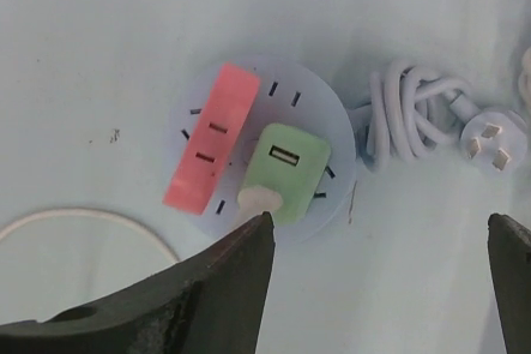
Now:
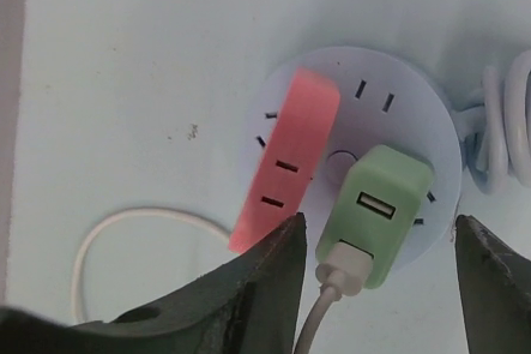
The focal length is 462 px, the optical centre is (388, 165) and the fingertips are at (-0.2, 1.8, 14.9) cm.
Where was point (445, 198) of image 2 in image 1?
[343, 176]
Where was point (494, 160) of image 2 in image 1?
[379, 142]
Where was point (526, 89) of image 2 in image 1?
[399, 87]
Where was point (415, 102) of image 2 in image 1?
[317, 100]
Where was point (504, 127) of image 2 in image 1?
[386, 116]
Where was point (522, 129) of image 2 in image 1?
[399, 116]
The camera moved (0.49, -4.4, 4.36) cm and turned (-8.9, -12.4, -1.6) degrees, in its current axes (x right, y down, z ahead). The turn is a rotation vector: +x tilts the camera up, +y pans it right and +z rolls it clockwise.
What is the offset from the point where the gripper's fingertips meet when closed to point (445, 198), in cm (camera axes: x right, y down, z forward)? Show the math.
Same point in image 1: (343, 176)
Lens distortion: small
With the camera's turn undone = (343, 176) rotated by (8.9, 12.4, 1.6) degrees = (444, 104)
Disparity in y = 104 - 198 = -94 px
Pixels from centre = 104 - 165 = -61 px
Depth = (focal length * move down - pixels from centre * move ahead) / disparity = (462 * (-4.4) - (-61) * 4.36) / (-94) = (-2032.8 - (-265.96)) / (-94) = -1766.84 / (-94) = 18.8 cm
Right of the camera = (x - centre x) * depth / focal length = (445 - 388) * 18.8 / 462 = 2.3 cm
Down from the camera = (y - centre y) * depth / focal length = (198 - 165) * 18.8 / 462 = 1.3 cm
From the fingertips = (right, down, depth) - fingertips = (2.3, 1.3, 18.8) - (-0.2, 1.8, 14.9) = (2.5, -0.5, 3.9) cm
Between the fingers? no
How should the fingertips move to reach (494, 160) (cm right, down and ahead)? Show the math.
Same point in image 1: (379, 142)
Lens distortion: small
With the camera's turn undone = (379, 142) rotated by (8.9, 12.4, 1.6) degrees = (483, 69)
Disparity in y = 69 - 160 = -91 px
Pixels from centre = 69 - 165 = -96 px
Depth = (focal length * move down - pixels from centre * move ahead) / disparity = (462 * (-4.4) - (-96) * 4.36) / (-91) = (-2032.8 - (-418.56)) / (-91) = -1614.24 / (-91) = 17.7 cm
Right of the camera = (x - centre x) * depth / focal length = (494 - 388) * 17.7 / 462 = 4.1 cm
Down from the camera = (y - centre y) * depth / focal length = (160 - 165) * 17.7 / 462 = -0.2 cm
From the fingertips = (right, down, depth) - fingertips = (4.1, -0.2, 17.7) - (-0.2, 1.8, 14.9) = (4.3, -2.0, 2.8) cm
Between the fingers? no
